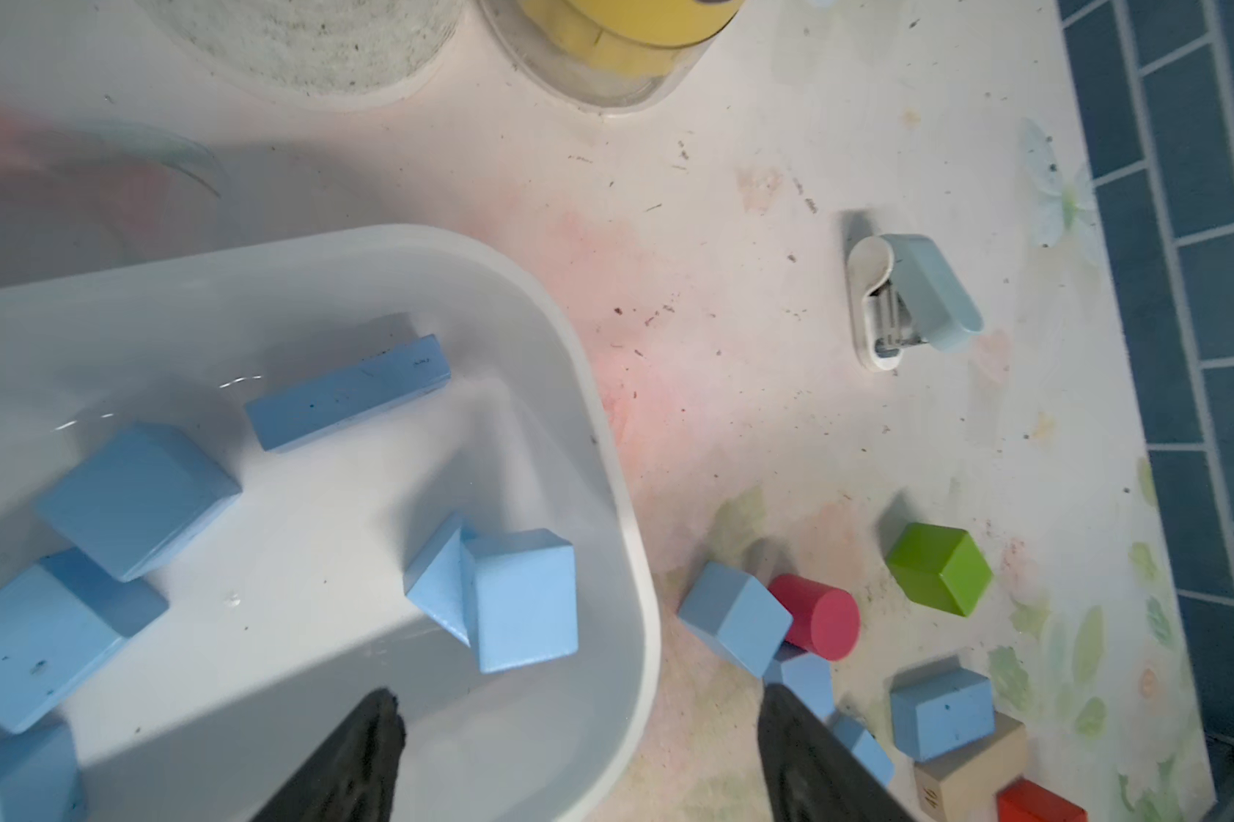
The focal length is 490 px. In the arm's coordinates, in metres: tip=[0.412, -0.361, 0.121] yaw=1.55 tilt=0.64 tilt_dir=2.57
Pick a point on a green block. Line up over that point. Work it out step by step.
Green block: at (937, 563)
Going straight down, the gripper lands at: (511, 610)
Error right in the picture ≈ 0.223 m
Error up in the picture ≈ -0.011 m (as if seen from straight overhead; perspective puts the point's pixel above the landing spot)
Picture right, in the arm's axes = (cos(yaw), sin(yaw)) = (cos(1.55), sin(1.55)) = (0.021, 1.000)
Picture up, in the arm's axes = (-sin(yaw), cos(yaw)) = (-1.000, 0.021)
Move = error right × picture right + error up × picture up = 0.223 × (0.021, 1.000) + (-0.011) × (-1.000, 0.021) = (0.016, 0.223) m
Target = tip + move = (0.412, -0.361) + (0.016, 0.223) = (0.428, -0.138) m
Length of the move = √(0.016² + 0.223²) = 0.224 m
Lined up before moving (within 0.02 m)? 0.224 ≥ 0.02, so no
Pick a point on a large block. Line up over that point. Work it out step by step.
Large block: at (409, 371)
Going straight down, the gripper lands at: (511, 610)
Error right in the picture ≈ -0.029 m
Error up in the picture ≈ 0.067 m
Picture right, in the arm's axes = (cos(yaw), sin(yaw)) = (cos(1.55), sin(1.55)) = (0.021, 1.000)
Picture up, in the arm's axes = (-sin(yaw), cos(yaw)) = (-1.000, 0.021)
Move = error right × picture right + error up × picture up = -0.029 × (0.021, 1.000) + 0.067 × (-1.000, 0.021) = (-0.068, -0.028) m
Target = tip + move = (0.412, -0.361) + (-0.068, -0.028) = (0.344, -0.389) m
Length of the move = √((-0.068)² + (-0.028)²) = 0.074 m
Lined up before moving (within 0.02 m)? 0.074 ≥ 0.02, so no
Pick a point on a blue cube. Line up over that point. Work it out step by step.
Blue cube: at (23, 649)
Going straight down, the gripper lands at: (511, 610)
Error right in the picture ≈ -0.119 m
Error up in the picture ≈ -0.001 m
Picture right, in the arm's axes = (cos(yaw), sin(yaw)) = (cos(1.55), sin(1.55)) = (0.021, 1.000)
Picture up, in the arm's axes = (-sin(yaw), cos(yaw)) = (-1.000, 0.021)
Move = error right × picture right + error up × picture up = -0.119 × (0.021, 1.000) + (-0.001) × (-1.000, 0.021) = (-0.001, -0.119) m
Target = tip + move = (0.412, -0.361) + (-0.001, -0.119) = (0.411, -0.480) m
Length of the move = √((-0.001)² + (-0.119)²) = 0.119 m
Lined up before moving (within 0.02 m)? 0.119 ≥ 0.02, so no
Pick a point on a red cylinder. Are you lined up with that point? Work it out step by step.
Red cylinder: at (824, 609)
Going straight down, the gripper lands at: (511, 610)
Error right in the picture ≈ 0.145 m
Error up in the picture ≈ -0.023 m
Picture right, in the arm's axes = (cos(yaw), sin(yaw)) = (cos(1.55), sin(1.55)) = (0.021, 1.000)
Picture up, in the arm's axes = (-sin(yaw), cos(yaw)) = (-1.000, 0.021)
Move = error right × picture right + error up × picture up = 0.145 × (0.021, 1.000) + (-0.023) × (-1.000, 0.021) = (0.026, 0.145) m
Target = tip + move = (0.412, -0.361) + (0.026, 0.145) = (0.438, -0.216) m
Length of the move = √(0.026² + 0.145²) = 0.147 m
Lined up (within 0.02 m)? 0.147 ≥ 0.02, so no
